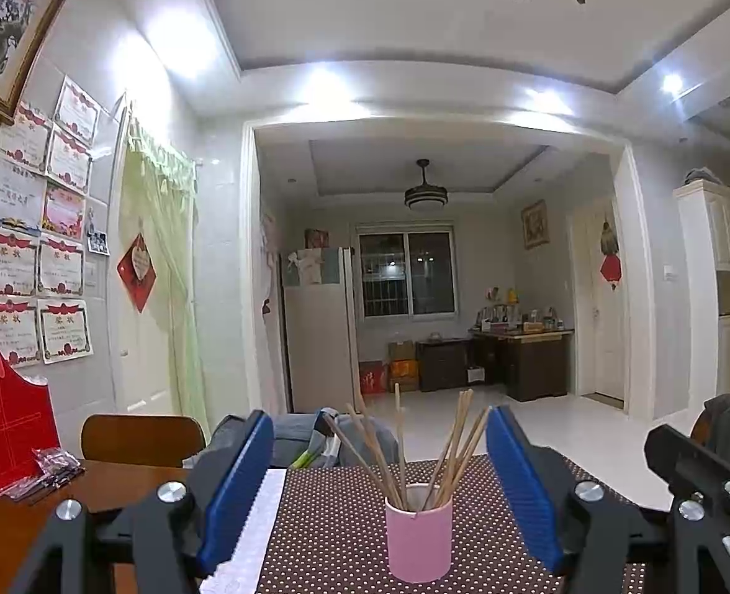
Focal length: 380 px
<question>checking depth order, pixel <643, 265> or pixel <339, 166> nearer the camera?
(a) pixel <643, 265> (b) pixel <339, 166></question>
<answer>a</answer>
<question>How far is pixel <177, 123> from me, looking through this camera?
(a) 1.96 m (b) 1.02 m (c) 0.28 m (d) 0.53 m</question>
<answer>a</answer>
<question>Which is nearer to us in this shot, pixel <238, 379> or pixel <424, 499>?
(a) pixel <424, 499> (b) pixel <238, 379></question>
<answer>a</answer>
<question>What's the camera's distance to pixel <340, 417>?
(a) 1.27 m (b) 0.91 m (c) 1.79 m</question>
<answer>b</answer>
